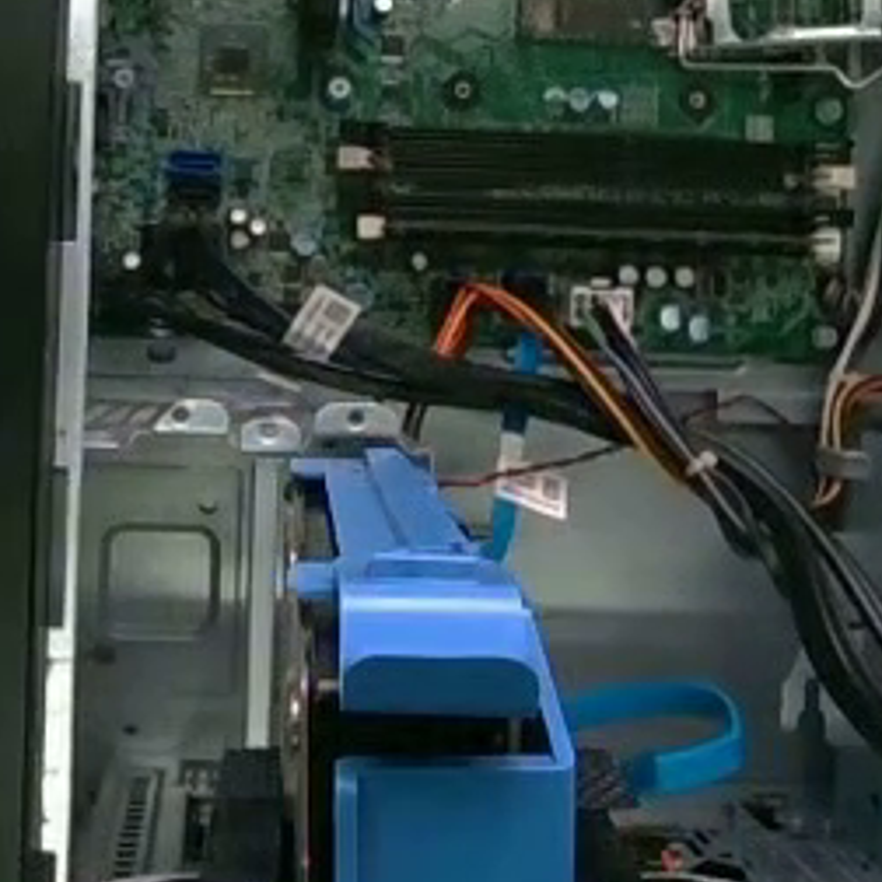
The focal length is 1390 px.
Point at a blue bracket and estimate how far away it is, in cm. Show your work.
Location: (453, 848)
Endpoints: (334, 770), (571, 750)
Span in pixels = √((571 - 334)² + (770 - 750)²) = 238 px
Physical span ≈ 2.1 cm
Distance = focal length × physical span / span in pixels = 1390 × 2.1 / 238 = 12.3 cm
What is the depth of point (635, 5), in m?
0.436
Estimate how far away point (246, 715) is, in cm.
43.9
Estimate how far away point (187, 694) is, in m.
0.439
